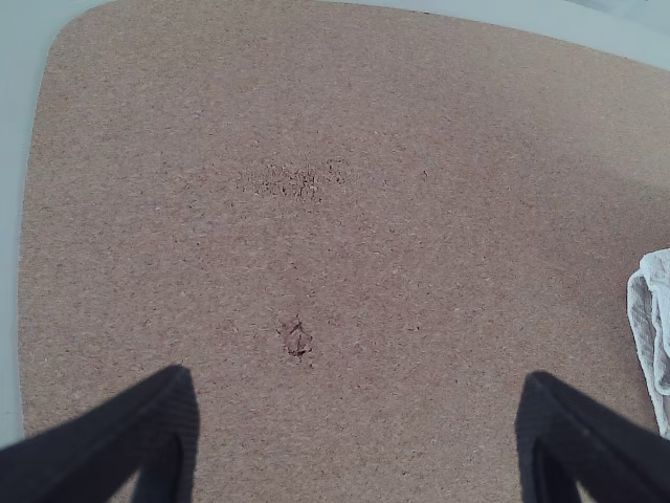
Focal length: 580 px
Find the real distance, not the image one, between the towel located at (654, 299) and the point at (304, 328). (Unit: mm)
About 189 mm
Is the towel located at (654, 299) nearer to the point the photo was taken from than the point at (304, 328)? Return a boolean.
False
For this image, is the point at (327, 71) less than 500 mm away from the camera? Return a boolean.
True
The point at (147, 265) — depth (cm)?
About 22.3 cm
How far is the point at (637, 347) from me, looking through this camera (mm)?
About 286 mm
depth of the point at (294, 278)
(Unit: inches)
About 9.5 in
